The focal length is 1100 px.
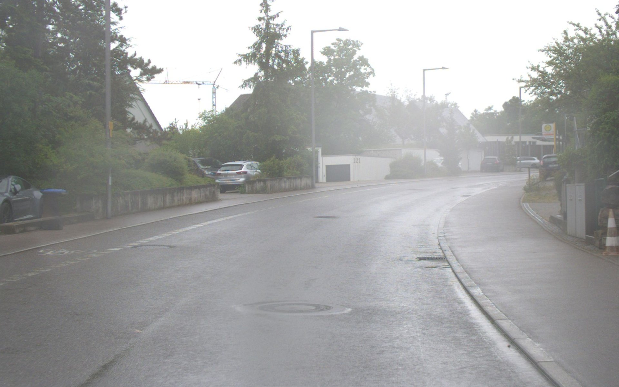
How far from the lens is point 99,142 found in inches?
1161

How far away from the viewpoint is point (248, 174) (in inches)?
2066

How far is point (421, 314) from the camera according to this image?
1229cm

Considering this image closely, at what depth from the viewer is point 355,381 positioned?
330 inches

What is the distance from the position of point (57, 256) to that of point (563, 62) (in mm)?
11401

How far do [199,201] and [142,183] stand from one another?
5195 millimetres

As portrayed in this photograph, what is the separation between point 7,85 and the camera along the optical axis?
28.7 metres

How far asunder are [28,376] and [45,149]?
22977mm

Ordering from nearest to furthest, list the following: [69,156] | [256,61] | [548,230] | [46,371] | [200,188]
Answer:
1. [46,371]
2. [548,230]
3. [69,156]
4. [200,188]
5. [256,61]

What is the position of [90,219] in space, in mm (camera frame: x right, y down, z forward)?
(-5513, 764, 28002)

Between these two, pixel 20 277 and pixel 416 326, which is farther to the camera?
pixel 20 277

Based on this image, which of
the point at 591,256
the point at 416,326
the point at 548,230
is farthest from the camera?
the point at 548,230

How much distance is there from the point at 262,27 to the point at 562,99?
3714cm

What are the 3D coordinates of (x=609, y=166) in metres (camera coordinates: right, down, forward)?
(5.80, -0.44, 21.23)

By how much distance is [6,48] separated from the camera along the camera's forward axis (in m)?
29.2

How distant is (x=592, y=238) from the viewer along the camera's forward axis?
2087cm

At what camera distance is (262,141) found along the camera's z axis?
5743 centimetres

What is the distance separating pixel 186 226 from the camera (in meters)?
28.4

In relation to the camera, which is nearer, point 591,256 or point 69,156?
point 591,256

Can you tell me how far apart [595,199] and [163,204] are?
17308 millimetres

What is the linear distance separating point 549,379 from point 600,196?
42.2 ft

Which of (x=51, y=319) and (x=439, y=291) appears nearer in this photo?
(x=51, y=319)

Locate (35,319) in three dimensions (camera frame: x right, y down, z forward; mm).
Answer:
(-2801, 1331, 11364)
